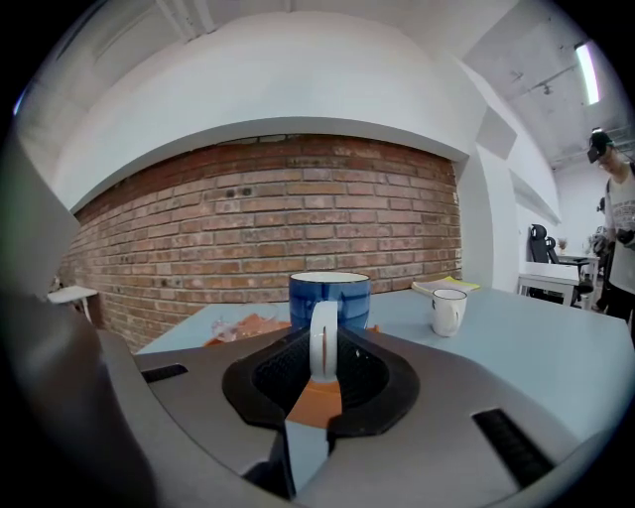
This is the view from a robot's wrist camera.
**Question:** Where along the depth axis is the brick wall @ (247, 219), counting from the camera? (in millimeters) Format: JSON
**Answer:** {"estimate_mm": 534}

**Question:** Where along the depth axis is the point at (213, 215), counting from the camera? (in millimeters) Format: JSON
**Answer:** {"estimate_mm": 518}

**Question:** Where along the depth axis is the point at (186, 268), counting from the camera? (in millimeters) Format: JSON
**Answer:** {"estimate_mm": 508}

**Question:** Where along the depth axis is the point at (384, 343), counting from the camera? (in millimeters) Format: JSON
**Answer:** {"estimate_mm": 78}

**Question:** Where along the depth axis is the point at (324, 255), counting from the camera? (in millimeters) Format: JSON
**Answer:** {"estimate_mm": 575}

**Question:** Where along the depth axis is the point at (355, 145), counting from the camera? (in millimeters) Format: JSON
**Answer:** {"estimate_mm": 568}

**Question:** please estimate depth for the point at (196, 212)
(in millimeters) Format: JSON
**Answer:** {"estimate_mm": 506}

**Question:** What's the distance to the point at (341, 114) from the camera position? (in millimeters) Format: JSON
**Answer:** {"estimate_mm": 422}

